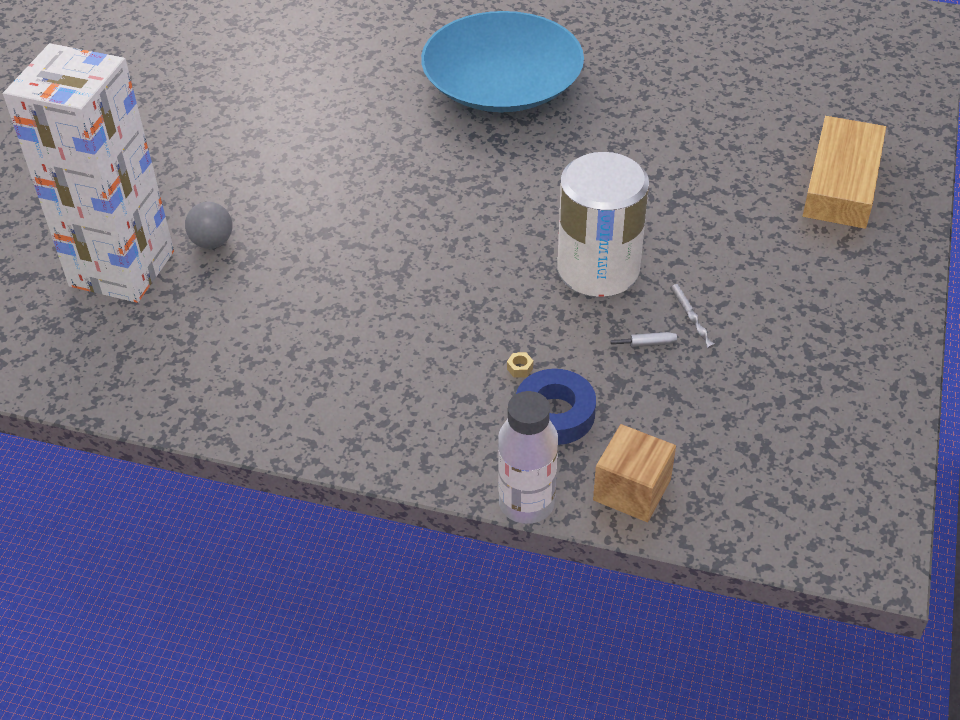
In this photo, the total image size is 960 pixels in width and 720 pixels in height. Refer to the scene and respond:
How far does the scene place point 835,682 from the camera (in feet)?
5.78

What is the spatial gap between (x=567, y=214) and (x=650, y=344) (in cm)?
13.1

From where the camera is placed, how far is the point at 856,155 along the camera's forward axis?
1248mm

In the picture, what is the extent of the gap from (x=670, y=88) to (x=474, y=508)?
1.871 ft

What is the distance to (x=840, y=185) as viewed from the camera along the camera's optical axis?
1219 mm

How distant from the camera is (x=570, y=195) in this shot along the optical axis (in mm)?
1099

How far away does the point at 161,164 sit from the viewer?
1.30 metres

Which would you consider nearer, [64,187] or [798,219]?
[64,187]

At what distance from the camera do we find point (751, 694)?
175.1 cm

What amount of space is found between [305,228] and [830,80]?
57.4 centimetres

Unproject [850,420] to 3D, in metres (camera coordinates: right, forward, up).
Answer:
(0.300, 1.070, -0.049)

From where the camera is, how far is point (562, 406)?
108.5 cm

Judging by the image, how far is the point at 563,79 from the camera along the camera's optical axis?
1.36 metres

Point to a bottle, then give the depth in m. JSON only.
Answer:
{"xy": [527, 459], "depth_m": 0.948}

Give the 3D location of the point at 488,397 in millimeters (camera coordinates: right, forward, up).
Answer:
(7, 1092, -31)

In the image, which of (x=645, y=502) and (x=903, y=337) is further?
(x=903, y=337)

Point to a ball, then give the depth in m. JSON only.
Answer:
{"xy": [208, 225], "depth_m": 1.187}

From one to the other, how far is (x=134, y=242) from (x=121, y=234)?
0.083ft

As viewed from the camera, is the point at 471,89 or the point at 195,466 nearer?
the point at 195,466
